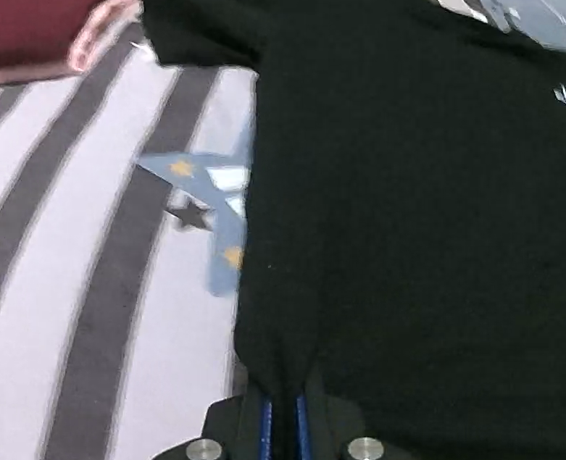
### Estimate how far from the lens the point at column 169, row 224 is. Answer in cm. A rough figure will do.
31 cm

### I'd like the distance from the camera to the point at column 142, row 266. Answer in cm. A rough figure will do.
29 cm

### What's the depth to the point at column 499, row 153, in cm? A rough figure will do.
36 cm

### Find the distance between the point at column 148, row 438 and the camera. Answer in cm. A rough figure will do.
22 cm

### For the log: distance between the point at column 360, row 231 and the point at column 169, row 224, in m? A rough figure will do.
0.13 m

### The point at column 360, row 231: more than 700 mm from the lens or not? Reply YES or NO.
NO

